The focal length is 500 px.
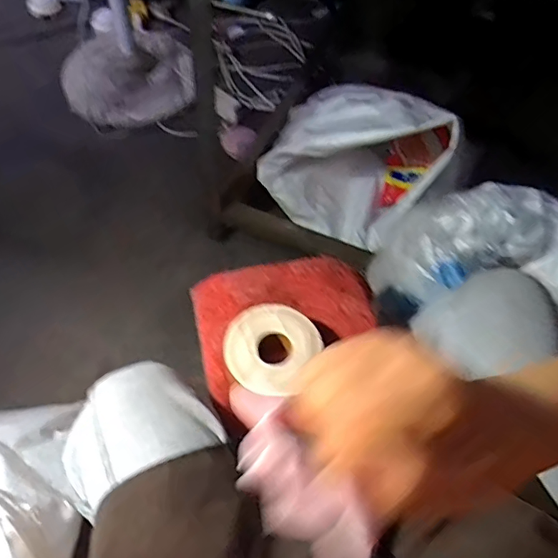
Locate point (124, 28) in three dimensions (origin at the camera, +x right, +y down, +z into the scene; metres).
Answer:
(-0.380, -0.614, 1.216)

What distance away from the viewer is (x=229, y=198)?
1.006 m

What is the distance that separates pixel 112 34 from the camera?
1.230 metres

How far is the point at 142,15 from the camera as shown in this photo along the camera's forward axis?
1472mm

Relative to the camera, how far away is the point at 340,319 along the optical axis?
0.569 metres

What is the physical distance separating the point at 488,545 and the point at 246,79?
127.0cm

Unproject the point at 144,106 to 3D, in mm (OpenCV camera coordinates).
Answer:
(-331, -426, 1221)

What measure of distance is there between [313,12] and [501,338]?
1490 millimetres

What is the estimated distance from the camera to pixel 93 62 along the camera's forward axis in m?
1.232

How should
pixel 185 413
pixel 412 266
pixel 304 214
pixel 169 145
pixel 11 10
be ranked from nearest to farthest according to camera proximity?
pixel 185 413
pixel 412 266
pixel 304 214
pixel 169 145
pixel 11 10

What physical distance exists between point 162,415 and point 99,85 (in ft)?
3.427

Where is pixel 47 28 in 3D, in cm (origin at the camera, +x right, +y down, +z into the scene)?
(-67.4, -73.0, 144.2)

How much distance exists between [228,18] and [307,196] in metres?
0.820

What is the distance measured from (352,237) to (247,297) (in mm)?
540

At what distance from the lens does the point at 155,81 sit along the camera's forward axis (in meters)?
1.279

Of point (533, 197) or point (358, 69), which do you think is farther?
point (358, 69)

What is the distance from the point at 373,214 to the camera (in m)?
1.099

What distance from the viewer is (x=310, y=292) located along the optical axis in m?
0.582

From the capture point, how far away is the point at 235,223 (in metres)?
1.023

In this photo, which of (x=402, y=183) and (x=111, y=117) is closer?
(x=402, y=183)

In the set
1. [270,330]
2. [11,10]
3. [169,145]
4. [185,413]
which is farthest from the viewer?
[11,10]

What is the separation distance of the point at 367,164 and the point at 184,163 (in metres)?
0.426

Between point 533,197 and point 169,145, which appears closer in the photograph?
point 533,197
